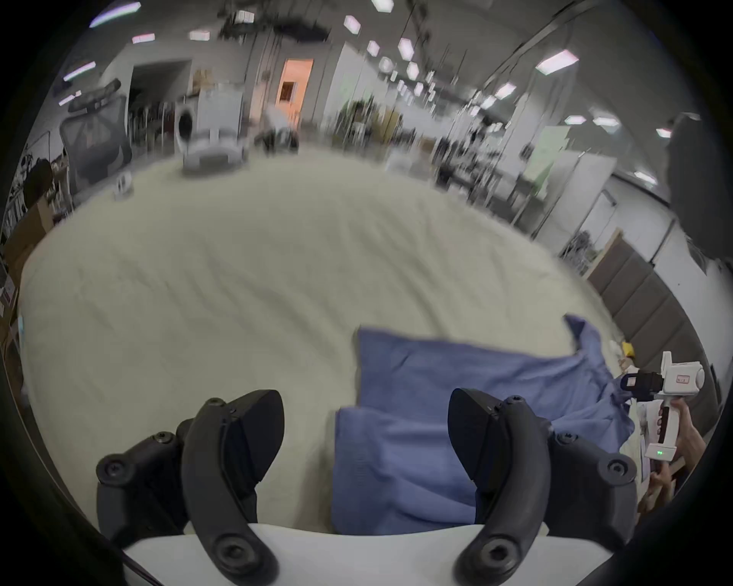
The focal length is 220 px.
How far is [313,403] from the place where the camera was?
148 millimetres

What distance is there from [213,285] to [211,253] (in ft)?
0.19

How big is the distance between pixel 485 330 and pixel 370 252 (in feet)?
0.63

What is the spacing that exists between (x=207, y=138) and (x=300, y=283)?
20.39 inches

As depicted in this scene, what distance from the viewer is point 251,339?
0.17 m

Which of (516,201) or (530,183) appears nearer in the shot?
(530,183)

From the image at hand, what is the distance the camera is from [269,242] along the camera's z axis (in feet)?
0.86

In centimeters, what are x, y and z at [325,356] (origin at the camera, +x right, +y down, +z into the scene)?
(-3.6, 5.4, 17.9)

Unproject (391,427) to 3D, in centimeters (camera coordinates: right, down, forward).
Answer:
(1.9, 10.5, 14.9)

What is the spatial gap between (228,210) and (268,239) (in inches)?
4.56

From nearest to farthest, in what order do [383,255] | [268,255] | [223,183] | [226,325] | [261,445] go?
[261,445]
[226,325]
[268,255]
[383,255]
[223,183]

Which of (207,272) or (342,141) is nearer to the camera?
(207,272)

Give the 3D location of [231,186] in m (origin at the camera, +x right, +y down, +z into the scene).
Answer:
(-0.279, -0.221, 0.353)

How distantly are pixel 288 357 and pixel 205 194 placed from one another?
0.37 metres

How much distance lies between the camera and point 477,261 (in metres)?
0.40

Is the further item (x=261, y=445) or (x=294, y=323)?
(x=294, y=323)

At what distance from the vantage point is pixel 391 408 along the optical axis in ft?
0.53

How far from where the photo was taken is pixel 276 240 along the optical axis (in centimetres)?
26.8

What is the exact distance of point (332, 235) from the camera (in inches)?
12.15

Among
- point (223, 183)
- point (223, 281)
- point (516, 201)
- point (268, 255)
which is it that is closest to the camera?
point (223, 281)

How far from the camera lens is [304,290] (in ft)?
0.73

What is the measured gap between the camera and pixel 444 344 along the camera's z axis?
222 millimetres

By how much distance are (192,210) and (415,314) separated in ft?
1.27
